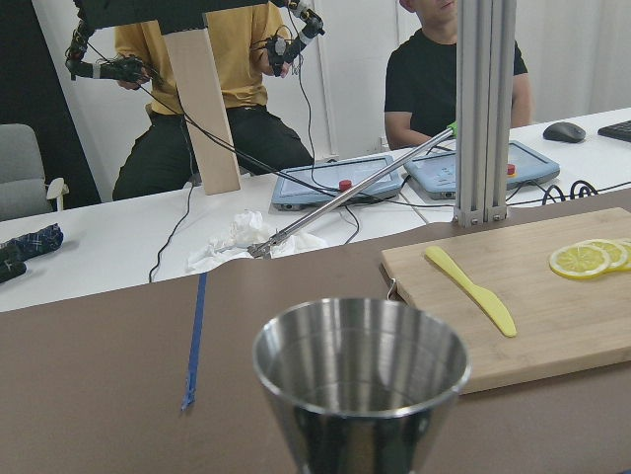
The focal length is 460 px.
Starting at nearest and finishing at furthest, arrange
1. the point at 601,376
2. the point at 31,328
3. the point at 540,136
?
the point at 601,376 < the point at 31,328 < the point at 540,136

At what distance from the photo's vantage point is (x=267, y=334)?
23.0 cm

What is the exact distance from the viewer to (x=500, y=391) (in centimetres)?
38.7

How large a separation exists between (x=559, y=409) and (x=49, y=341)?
0.540 meters

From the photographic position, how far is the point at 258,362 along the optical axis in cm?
21.5

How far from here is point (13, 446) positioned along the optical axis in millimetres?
406

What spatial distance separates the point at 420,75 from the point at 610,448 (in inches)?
58.62

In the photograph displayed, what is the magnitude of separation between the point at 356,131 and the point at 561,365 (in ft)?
7.506

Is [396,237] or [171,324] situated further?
[396,237]

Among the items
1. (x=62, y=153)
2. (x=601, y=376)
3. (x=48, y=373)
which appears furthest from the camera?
(x=62, y=153)

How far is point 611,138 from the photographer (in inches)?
46.46

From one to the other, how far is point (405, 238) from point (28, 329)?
50.0cm

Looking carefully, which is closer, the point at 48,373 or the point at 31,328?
the point at 48,373

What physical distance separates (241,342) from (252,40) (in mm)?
1287

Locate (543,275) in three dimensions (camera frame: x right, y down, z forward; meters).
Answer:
(0.246, 0.038, 0.495)

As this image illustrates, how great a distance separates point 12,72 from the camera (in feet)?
6.500

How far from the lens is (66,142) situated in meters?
2.148

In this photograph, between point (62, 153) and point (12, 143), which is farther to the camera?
point (62, 153)

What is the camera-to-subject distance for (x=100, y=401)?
1.450 feet

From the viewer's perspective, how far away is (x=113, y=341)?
525 millimetres

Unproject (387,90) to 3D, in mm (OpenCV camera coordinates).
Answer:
(264, -549, 1688)

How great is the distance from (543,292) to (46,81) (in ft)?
7.381

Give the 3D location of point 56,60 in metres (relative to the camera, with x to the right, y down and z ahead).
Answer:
(-1.204, -0.829, 2.119)
